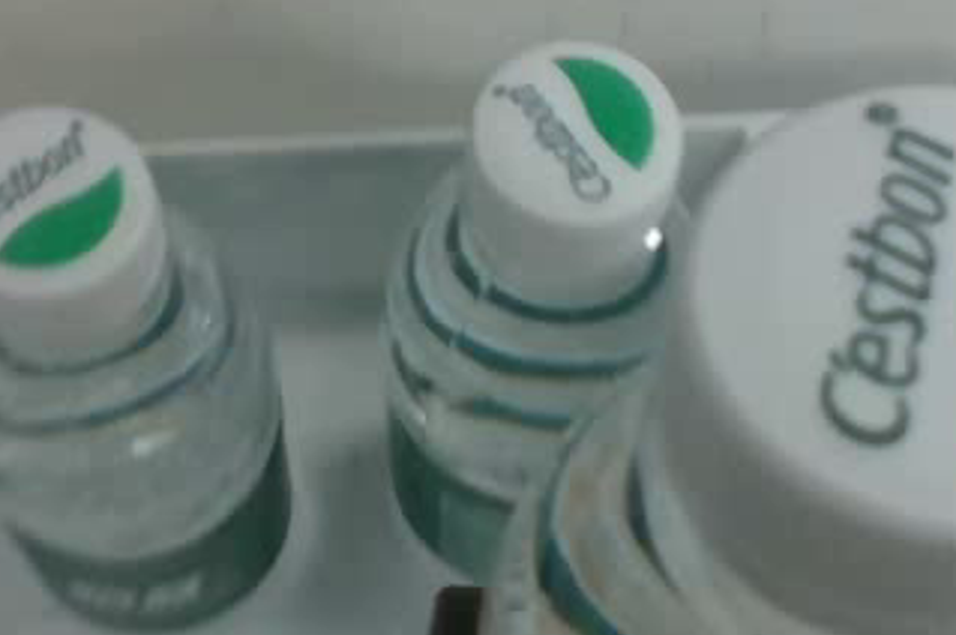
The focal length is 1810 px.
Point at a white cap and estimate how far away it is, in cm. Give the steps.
Position in the image: (49, 226)
Endpoints: (11, 111), (93, 356)
Apparent span = sqrt((93 - 11)^2 + (356 - 111)^2) = 258 px
Physical span ≈ 3.9 cm
Depth = focal length * physical span / apparent span = 1810 * 3.9 / 258 = 27.4 cm
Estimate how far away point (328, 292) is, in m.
0.465
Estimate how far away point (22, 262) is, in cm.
26.3
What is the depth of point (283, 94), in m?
0.490
